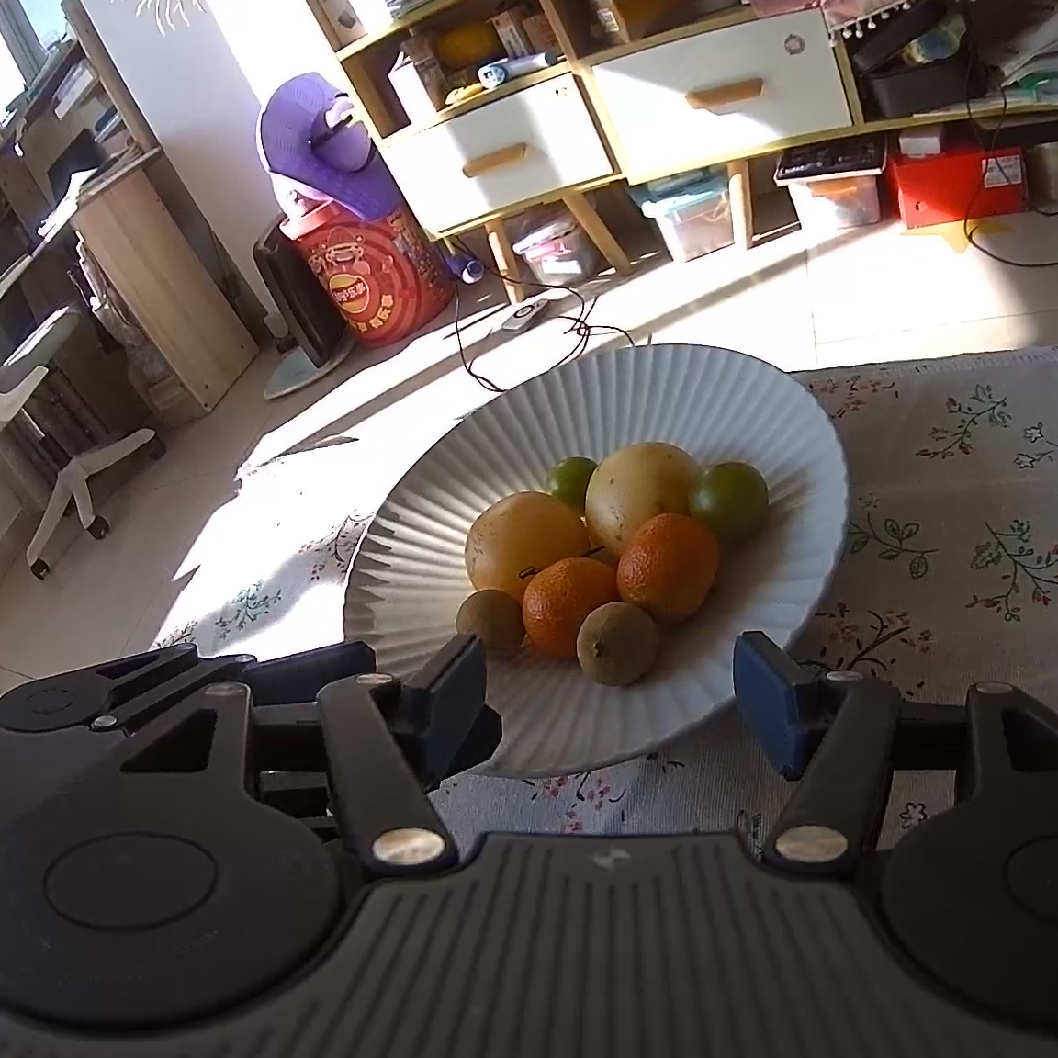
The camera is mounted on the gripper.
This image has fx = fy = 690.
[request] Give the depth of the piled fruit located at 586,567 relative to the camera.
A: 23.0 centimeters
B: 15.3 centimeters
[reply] A
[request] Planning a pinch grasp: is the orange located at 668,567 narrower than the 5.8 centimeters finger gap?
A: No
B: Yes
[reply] B
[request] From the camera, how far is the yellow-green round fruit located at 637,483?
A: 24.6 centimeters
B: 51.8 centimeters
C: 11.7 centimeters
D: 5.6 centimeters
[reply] A
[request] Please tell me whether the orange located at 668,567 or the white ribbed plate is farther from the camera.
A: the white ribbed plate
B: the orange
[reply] A
